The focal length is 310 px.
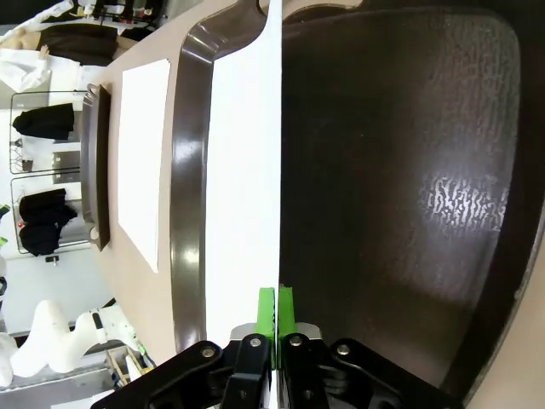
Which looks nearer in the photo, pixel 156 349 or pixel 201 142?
pixel 201 142

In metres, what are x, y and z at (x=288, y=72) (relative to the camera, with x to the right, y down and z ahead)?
(0.009, -0.098, 0.196)

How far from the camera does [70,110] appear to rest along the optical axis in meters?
3.234

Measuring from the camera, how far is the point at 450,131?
125 millimetres

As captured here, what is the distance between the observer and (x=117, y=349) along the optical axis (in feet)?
10.694

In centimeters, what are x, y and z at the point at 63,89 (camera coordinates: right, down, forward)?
(-283.2, -166.7, 317.8)

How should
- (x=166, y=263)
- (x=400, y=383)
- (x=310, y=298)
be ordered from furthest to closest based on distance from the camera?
(x=166, y=263) > (x=310, y=298) > (x=400, y=383)

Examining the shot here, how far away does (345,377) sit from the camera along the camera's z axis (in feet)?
0.303

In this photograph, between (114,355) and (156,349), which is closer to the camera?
(156,349)

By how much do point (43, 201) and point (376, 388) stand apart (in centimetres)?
454.8

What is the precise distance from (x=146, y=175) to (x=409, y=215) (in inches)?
14.87

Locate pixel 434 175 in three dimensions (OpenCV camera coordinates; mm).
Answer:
(77, -19, 134)

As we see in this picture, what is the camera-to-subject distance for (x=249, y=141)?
0.763 feet

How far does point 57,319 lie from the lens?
769mm

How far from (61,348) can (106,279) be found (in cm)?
28.3

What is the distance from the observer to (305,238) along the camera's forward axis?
202 mm

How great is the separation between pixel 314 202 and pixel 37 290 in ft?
16.846

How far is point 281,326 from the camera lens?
11.6 cm

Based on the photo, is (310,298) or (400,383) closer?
(400,383)

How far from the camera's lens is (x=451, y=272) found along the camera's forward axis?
131 mm

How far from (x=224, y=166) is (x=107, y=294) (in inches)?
199.85

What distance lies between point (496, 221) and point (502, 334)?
0.050 metres

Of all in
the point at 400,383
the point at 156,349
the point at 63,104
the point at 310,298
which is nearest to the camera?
the point at 400,383
